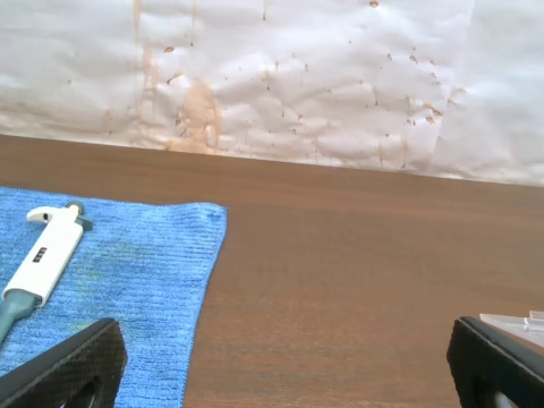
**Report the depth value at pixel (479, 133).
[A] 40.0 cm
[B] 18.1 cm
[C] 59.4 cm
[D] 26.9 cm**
C

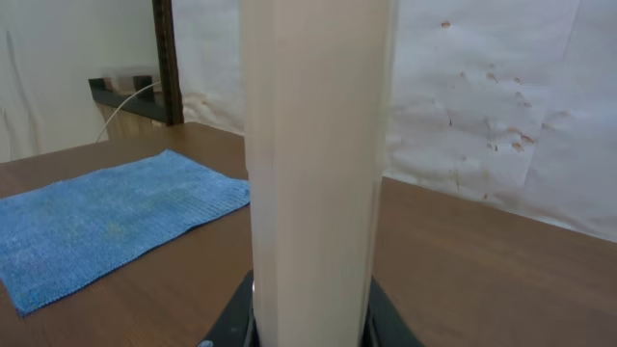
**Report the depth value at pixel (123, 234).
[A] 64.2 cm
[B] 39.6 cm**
B

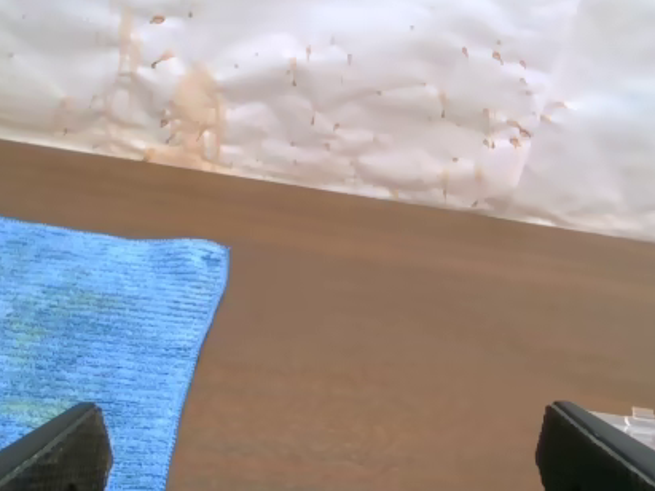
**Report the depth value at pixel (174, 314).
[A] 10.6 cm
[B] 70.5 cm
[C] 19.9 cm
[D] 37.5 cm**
D

